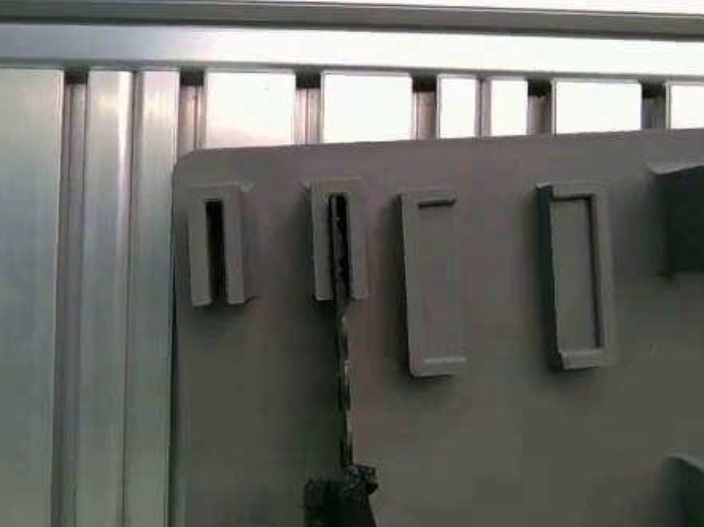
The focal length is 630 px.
The camera depth at the grey moulded block at pixel (577, 289) is 20 cm.
The longest measurement of the grey moulded block at pixel (577, 289) is around 6 cm.
